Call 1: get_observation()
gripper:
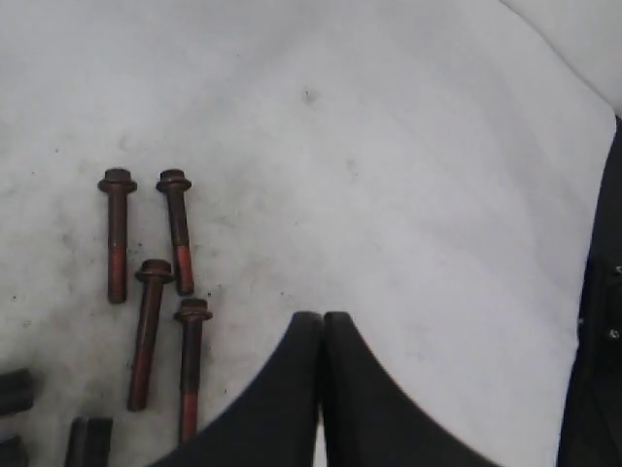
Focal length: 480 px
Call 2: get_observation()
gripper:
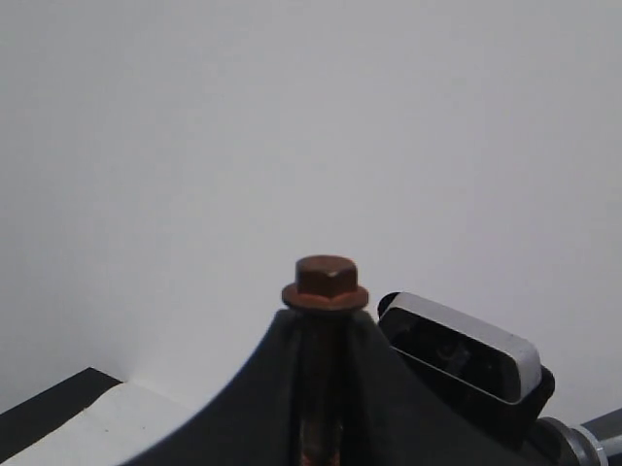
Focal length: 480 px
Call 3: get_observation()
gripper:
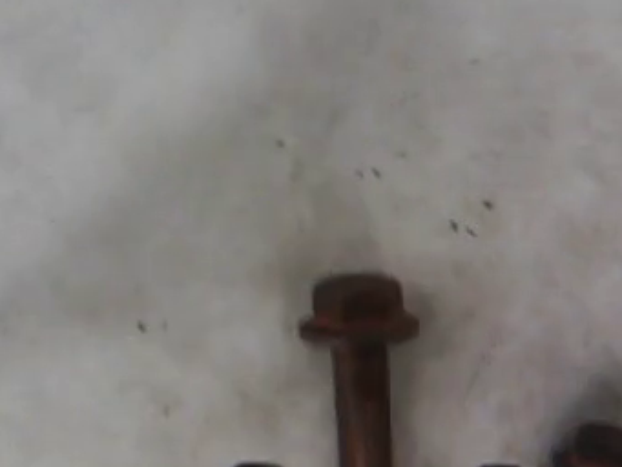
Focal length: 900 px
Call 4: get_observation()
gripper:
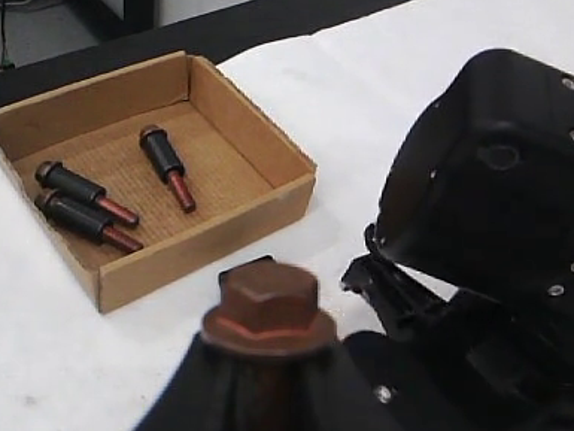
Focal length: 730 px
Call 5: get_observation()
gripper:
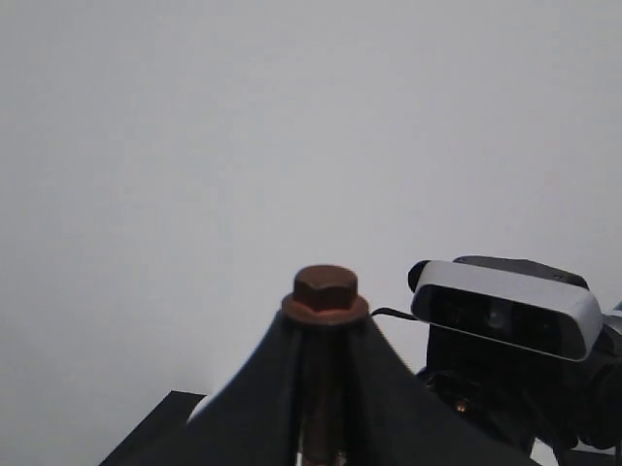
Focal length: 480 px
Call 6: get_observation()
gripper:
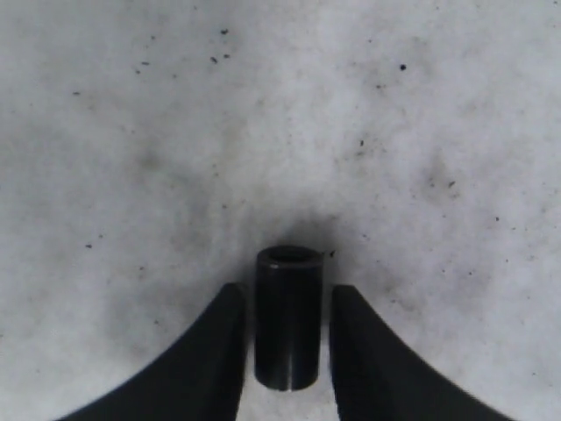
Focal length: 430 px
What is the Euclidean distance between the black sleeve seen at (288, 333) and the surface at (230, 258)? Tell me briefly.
Straight line: 1.1 inches.
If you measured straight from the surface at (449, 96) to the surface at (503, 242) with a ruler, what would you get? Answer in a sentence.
My estimate is 1.9 inches.
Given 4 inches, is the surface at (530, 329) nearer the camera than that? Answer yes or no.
no
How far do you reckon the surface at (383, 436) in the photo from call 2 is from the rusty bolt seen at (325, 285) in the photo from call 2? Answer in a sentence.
It's about 1.6 inches.
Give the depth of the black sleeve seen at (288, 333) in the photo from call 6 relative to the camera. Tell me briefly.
4.1 inches or so.
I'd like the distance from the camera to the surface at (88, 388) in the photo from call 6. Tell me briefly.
Depth: 4.8 inches.
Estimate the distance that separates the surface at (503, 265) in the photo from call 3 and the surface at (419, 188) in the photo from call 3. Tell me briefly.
approx 0.8 inches
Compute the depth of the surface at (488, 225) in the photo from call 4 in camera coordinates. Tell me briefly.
Somewhere near 8.3 inches.
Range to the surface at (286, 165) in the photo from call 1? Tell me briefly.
13.3 inches or so.
